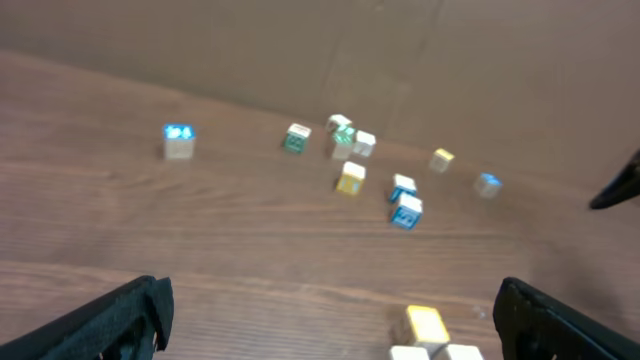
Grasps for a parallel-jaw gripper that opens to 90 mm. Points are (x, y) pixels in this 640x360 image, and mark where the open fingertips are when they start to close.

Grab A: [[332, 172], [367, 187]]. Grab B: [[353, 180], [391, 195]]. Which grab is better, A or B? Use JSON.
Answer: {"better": "A", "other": "finger_hits_object"}

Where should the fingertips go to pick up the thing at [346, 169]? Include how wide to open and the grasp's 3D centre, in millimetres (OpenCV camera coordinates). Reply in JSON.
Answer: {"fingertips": [[330, 176], [365, 188]], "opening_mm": 51, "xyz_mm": [37, 3, 454]}

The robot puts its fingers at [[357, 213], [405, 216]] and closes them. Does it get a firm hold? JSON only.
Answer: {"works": false, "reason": "finger_hits_object"}

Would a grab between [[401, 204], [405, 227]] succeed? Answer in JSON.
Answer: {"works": true}

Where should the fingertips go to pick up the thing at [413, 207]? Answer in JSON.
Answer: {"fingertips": [[384, 208], [421, 222]]}

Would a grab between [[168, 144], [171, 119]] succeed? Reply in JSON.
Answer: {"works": false, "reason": "finger_hits_object"}

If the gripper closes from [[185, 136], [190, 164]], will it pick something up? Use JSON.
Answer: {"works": true}

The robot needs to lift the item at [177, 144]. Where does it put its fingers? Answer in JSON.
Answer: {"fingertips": [[160, 136], [198, 162]]}

